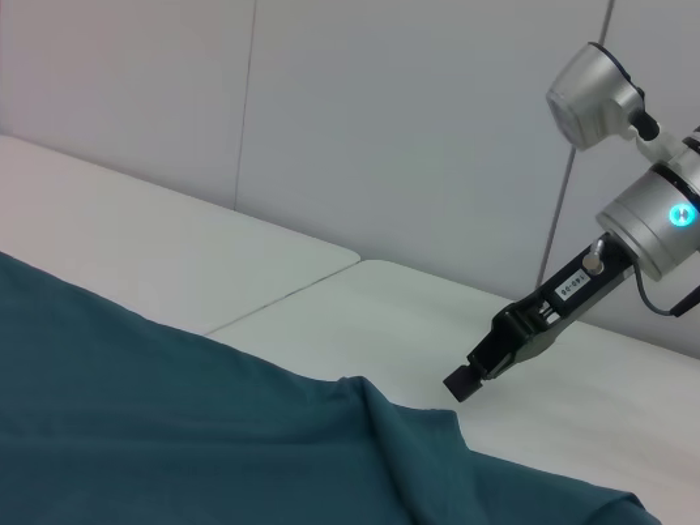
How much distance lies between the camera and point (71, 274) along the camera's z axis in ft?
2.260

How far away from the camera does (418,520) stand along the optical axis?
434mm

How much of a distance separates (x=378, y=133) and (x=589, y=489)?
1.630 ft

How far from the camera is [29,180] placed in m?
0.922

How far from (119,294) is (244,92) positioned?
1.158ft

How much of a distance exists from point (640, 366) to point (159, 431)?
446 millimetres

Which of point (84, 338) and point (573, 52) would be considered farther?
point (573, 52)

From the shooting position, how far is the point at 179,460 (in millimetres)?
446

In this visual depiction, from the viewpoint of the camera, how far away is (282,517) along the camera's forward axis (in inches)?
16.55

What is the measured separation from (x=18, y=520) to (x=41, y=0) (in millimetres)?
810

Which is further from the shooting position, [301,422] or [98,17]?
[98,17]

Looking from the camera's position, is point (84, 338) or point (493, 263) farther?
point (493, 263)

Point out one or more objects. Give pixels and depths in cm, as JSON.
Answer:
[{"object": "pale wall", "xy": [387, 124], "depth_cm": 86.8}, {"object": "shirt", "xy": [127, 423], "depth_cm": 47.4}]

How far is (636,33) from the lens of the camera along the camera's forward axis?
2.471 ft

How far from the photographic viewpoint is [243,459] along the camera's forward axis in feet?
1.493

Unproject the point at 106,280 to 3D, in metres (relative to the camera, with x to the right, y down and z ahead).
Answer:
(-0.211, 0.015, 0.690)

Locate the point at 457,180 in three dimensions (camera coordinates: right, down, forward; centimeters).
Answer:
(11.5, -8.7, 85.3)

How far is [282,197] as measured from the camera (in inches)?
37.15
